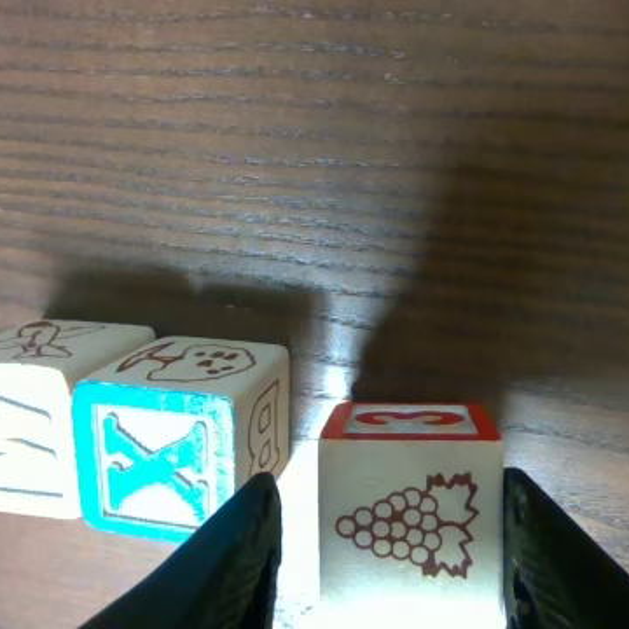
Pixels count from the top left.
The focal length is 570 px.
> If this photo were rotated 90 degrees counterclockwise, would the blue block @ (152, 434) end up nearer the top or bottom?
bottom
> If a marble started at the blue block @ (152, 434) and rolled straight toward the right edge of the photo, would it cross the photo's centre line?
yes
